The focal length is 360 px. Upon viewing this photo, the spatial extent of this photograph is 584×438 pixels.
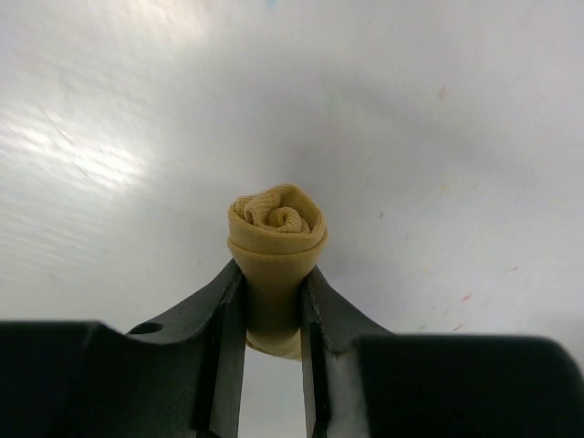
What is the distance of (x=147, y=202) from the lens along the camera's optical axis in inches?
7.57

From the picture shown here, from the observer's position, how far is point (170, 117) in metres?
0.179

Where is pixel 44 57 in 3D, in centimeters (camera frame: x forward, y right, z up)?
(15.9, -11.1, 7.4)

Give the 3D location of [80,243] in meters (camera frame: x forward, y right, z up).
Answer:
(0.193, -0.114, -0.012)

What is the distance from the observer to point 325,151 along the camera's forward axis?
0.203 metres

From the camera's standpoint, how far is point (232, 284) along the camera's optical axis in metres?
0.109

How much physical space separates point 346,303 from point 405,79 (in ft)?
0.496

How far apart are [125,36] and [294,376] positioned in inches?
9.24

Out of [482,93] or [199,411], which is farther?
[482,93]

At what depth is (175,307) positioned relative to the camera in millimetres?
91

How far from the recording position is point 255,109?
187 mm

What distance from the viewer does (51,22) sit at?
0.155 m

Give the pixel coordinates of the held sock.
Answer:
[277, 228]

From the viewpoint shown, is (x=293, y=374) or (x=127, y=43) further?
(x=293, y=374)

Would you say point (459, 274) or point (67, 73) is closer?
point (67, 73)

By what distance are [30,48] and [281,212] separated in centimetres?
13.8

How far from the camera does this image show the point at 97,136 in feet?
0.576

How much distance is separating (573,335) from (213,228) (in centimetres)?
32.8
